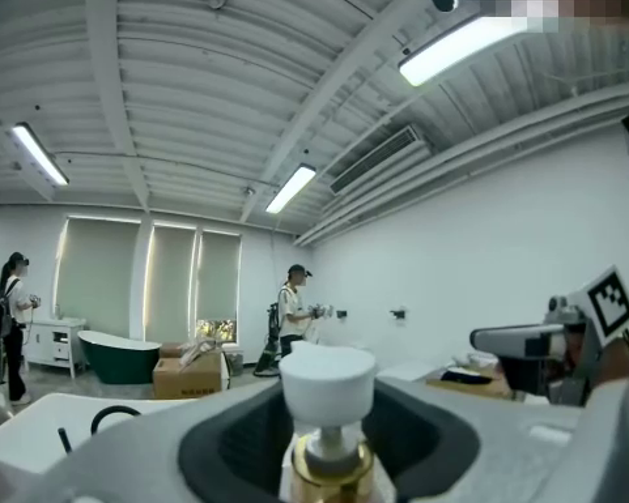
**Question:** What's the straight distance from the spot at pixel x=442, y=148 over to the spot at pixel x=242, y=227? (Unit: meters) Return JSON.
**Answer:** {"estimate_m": 3.96}

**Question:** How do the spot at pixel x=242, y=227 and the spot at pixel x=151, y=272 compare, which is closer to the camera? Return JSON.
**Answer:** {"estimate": "spot at pixel x=151, y=272"}

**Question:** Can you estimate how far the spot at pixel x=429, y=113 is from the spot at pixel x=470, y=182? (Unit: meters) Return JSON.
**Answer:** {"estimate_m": 1.03}

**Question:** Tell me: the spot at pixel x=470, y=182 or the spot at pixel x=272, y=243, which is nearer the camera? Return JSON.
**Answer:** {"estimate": "spot at pixel x=470, y=182"}

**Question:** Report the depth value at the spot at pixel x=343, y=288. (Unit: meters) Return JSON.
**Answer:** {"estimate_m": 3.81}

